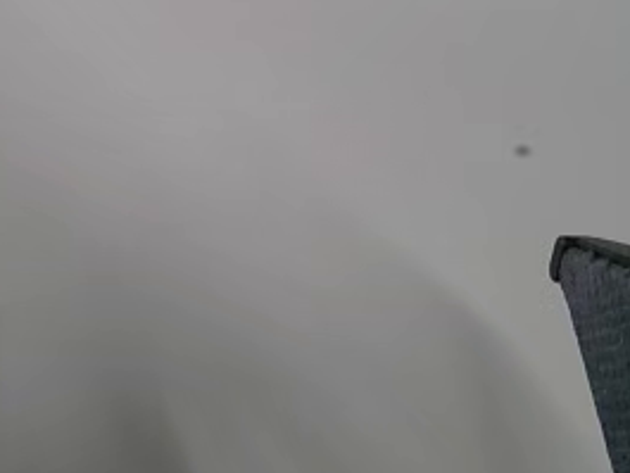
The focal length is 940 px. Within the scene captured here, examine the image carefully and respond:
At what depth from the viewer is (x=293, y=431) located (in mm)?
130

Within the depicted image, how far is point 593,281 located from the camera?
0.101 m

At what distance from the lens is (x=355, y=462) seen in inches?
5.07

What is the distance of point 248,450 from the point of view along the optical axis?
0.417 ft

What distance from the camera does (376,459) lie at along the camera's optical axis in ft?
0.425

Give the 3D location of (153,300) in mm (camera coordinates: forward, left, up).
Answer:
(137, 24, -9)

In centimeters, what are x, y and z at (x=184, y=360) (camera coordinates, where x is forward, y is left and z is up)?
(13.3, 1.9, -1.8)

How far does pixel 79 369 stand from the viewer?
12.7cm

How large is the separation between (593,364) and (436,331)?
1.70 inches

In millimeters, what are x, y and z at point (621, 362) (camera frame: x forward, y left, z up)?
(95, -29, -12)

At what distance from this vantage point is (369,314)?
143 millimetres

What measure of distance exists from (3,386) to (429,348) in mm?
61

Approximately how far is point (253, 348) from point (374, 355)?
1.8 centimetres

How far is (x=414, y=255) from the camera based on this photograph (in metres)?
0.151

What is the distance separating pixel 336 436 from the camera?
0.131 m
